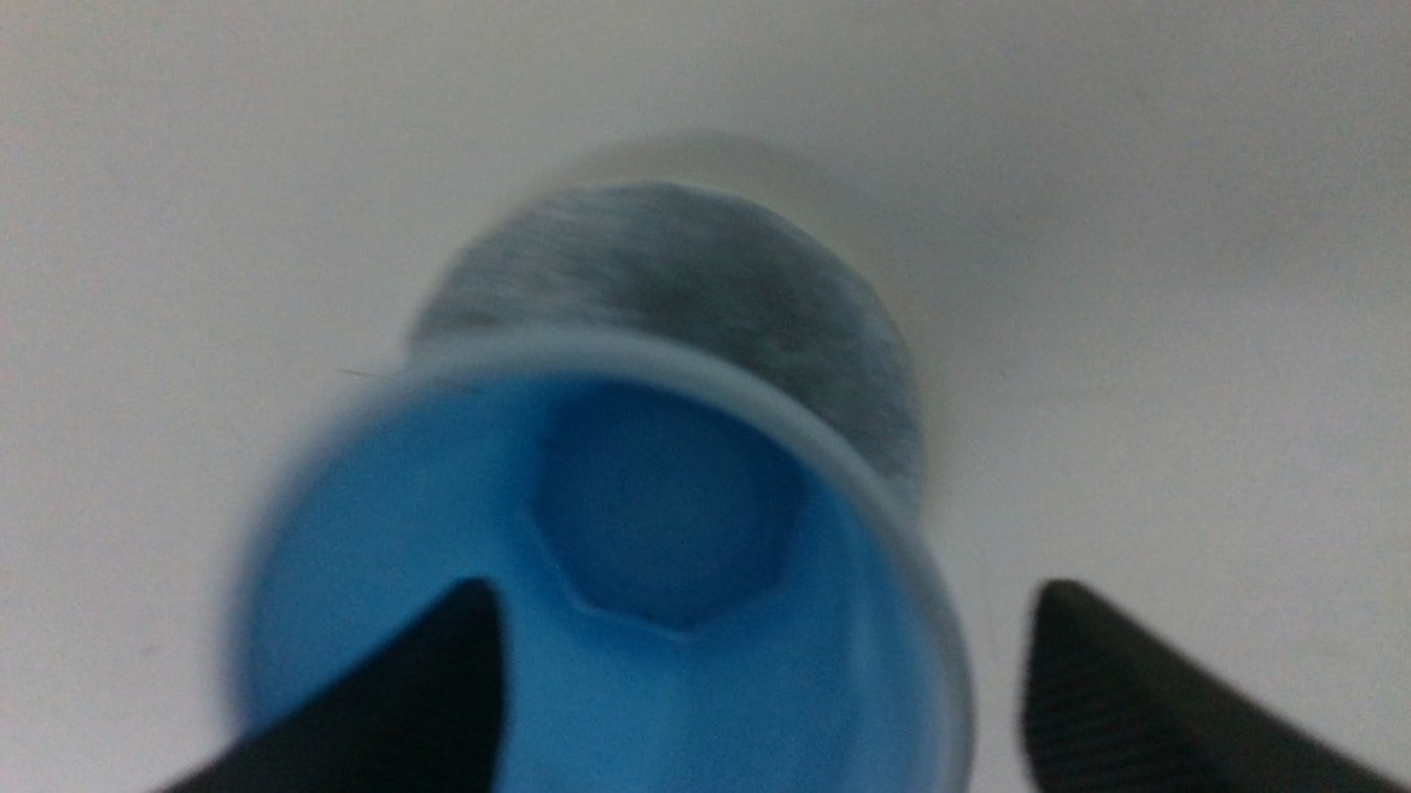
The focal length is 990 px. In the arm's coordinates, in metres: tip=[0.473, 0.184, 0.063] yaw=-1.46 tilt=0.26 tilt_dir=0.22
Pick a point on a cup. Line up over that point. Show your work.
Cup: pixel (662, 529)
Spot straight below the gripper: (747, 568)
Offset right in the image: about -0.013 m
Offset up in the image: about 0.007 m
Image right, in the arm's axes = (cos(yaw), sin(yaw)) = (cos(-1.46), sin(-1.46)) = (0.111, -0.994)
Image up, in the arm's axes = (-sin(yaw), cos(yaw)) = (0.994, 0.111)
Move = offset right * image right + offset up * image up = -0.013 * (0.111, -0.994) + 0.007 * (0.994, 0.111) = (0.006, 0.014) m
Target = tip + move = (0.473, 0.184) + (0.006, 0.014) = (0.479, 0.198) m
Distance to move = sqrt(0.006^2 + 0.014^2) = 0.015 m
Lined up to begin with (within 0.02 m)? 0.015 < 0.02, so yes
